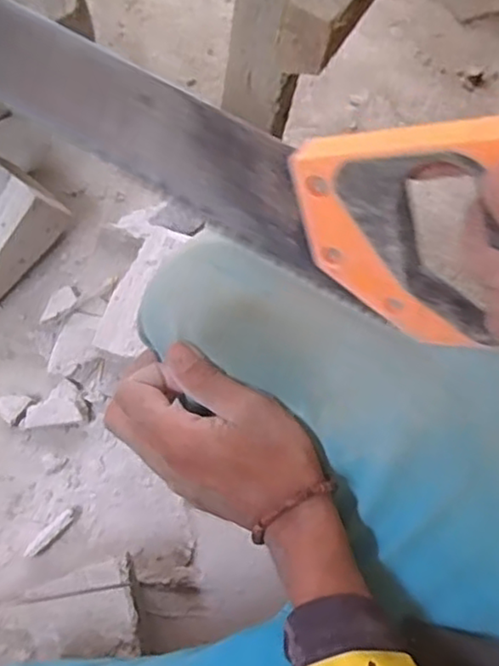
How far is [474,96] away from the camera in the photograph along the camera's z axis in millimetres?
881

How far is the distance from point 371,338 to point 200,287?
0.10 m

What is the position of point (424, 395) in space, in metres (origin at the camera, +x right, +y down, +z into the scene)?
(0.096, 0.036, 0.374)

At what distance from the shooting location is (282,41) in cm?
50.1

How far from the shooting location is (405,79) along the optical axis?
888 millimetres

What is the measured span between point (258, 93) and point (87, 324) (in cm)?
29.9

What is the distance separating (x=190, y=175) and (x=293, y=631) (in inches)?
9.93

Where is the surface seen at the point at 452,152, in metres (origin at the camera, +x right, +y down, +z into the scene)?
(0.086, -0.074, 0.305)

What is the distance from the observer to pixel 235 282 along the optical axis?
389 mm

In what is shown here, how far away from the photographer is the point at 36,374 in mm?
730

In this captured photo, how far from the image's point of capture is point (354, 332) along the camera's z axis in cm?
38.5

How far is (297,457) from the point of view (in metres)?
0.36

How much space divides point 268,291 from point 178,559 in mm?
374

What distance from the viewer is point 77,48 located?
37.5cm

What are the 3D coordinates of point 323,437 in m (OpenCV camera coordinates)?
(0.042, 0.061, 0.385)

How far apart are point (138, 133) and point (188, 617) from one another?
464 millimetres

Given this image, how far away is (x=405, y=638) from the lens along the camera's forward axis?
0.38 metres

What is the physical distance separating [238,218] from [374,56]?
0.60 metres
